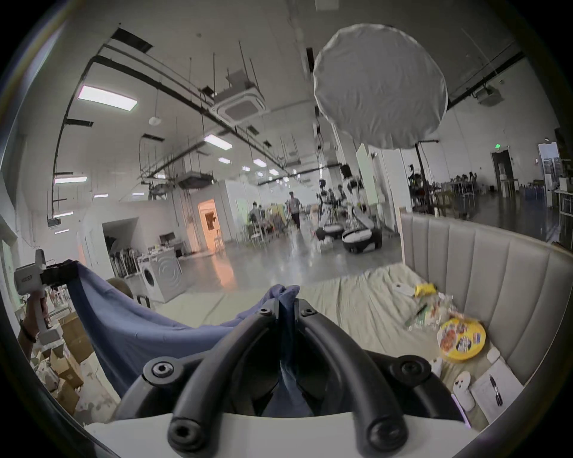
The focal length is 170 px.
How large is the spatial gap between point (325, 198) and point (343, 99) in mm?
3194

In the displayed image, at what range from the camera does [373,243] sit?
264.9 cm

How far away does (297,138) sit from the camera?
7670 mm

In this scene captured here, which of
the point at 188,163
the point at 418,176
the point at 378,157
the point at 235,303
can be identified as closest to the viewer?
the point at 235,303

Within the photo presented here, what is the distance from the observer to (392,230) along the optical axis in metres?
3.347

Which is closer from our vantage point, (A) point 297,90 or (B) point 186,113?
(B) point 186,113

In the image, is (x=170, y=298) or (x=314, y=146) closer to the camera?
(x=170, y=298)

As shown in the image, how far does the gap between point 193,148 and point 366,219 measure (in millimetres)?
5505

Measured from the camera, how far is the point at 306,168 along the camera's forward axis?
7806 mm

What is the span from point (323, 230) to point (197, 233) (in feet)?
20.558

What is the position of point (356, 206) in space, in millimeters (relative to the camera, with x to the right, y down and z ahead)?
(1172, -376, 2675)

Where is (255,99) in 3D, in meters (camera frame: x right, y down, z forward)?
(-0.620, -2.544, 2.647)

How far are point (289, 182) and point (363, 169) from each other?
427.4 centimetres

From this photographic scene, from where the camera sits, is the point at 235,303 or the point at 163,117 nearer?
the point at 235,303

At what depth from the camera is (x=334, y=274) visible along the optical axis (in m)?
2.266

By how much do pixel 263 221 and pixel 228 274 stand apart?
340.8 cm

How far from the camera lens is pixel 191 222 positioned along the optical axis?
7.433 meters

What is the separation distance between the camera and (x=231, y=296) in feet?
3.879

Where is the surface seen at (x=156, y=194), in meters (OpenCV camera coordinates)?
(-6.070, -1.619, 6.299)

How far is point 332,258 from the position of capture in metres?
2.950

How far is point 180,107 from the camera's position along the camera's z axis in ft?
12.791

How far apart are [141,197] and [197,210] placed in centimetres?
293.3

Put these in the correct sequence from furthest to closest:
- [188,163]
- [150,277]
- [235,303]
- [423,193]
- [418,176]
[188,163], [418,176], [423,193], [150,277], [235,303]
